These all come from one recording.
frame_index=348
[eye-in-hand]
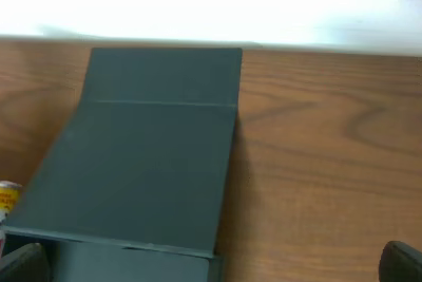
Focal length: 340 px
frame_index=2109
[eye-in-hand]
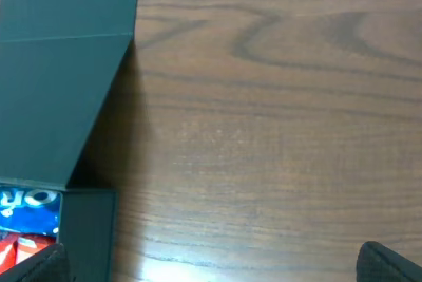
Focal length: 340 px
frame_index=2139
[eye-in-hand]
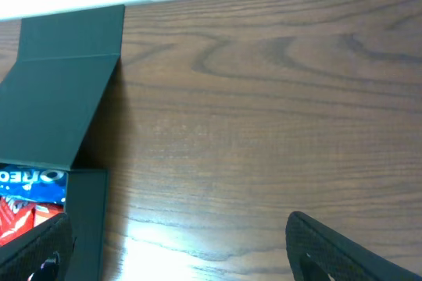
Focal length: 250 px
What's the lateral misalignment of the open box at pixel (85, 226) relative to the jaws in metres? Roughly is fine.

left by 0.11

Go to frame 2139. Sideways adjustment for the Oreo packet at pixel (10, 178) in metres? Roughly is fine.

left by 0.21

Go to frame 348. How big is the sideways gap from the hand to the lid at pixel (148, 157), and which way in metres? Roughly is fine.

left by 0.06

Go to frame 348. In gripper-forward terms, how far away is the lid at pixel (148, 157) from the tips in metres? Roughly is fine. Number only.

0.25

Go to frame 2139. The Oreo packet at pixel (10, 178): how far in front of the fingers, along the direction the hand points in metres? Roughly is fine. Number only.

0.20

